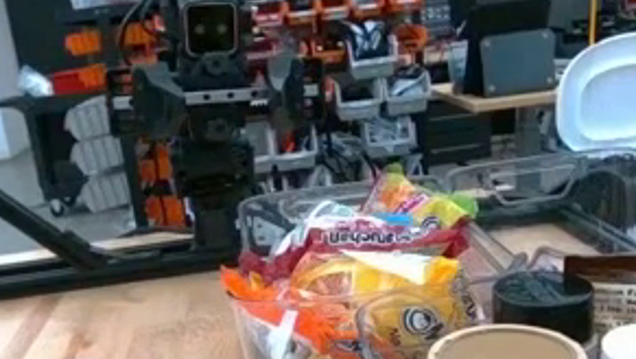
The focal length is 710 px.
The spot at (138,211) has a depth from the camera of 2964 millimetres.
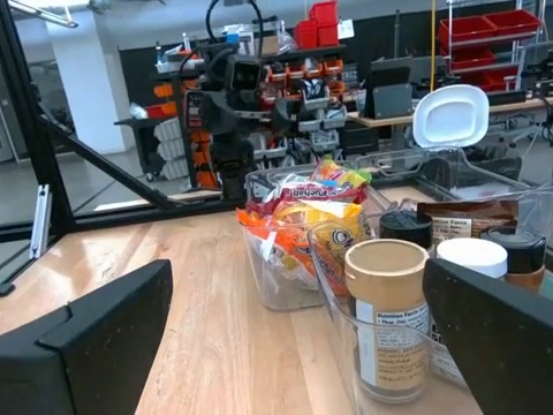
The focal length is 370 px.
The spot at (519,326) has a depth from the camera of 73 millimetres.
